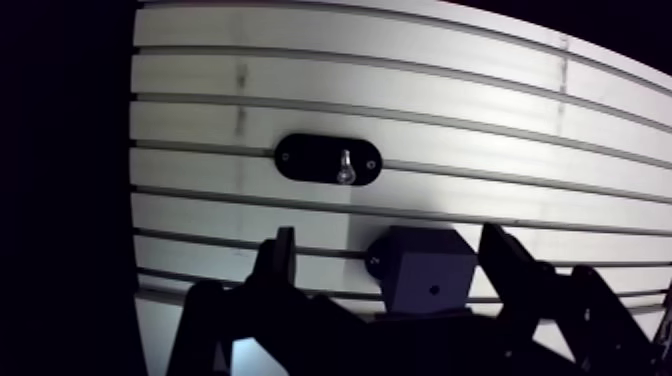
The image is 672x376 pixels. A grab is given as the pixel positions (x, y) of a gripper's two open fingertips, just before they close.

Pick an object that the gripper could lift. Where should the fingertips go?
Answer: [[324, 192], [331, 125]]

